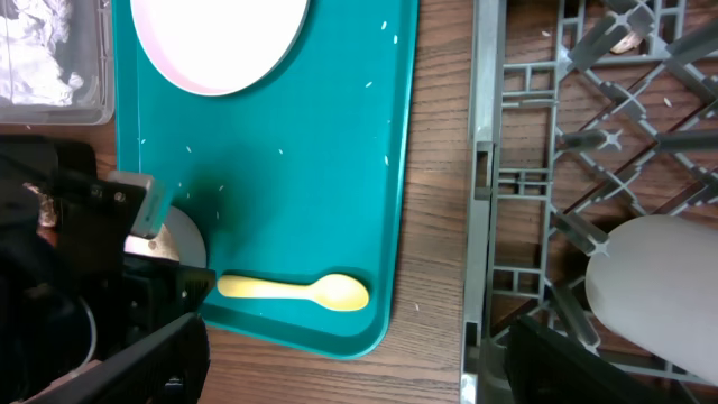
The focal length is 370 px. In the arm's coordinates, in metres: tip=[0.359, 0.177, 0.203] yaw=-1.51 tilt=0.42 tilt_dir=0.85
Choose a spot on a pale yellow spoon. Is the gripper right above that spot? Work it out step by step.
Pale yellow spoon: at (338, 291)
Where the gripper would land: (436, 211)
Gap right in the image ≈ -0.080 m
Gap up in the image ≈ -0.072 m
Image right, in the arm's axes = (cos(yaw), sin(yaw)) = (cos(-1.51), sin(-1.51)) = (0.061, -0.998)
Image up, in the arm's axes = (-sin(yaw), cos(yaw)) = (0.998, 0.061)
Move = gap right × image right + gap up × image up = -0.080 × (0.061, -0.998) + (-0.072) × (0.998, 0.061) = (-0.077, 0.075) m
Goal = tip + move = (0.359, 0.177) + (-0.077, 0.075) = (0.282, 0.252) m
Length of the move = √((-0.077)² + 0.075²) = 0.107 m
Lined up (within 0.02 m)? 0.107 ≥ 0.02, so no
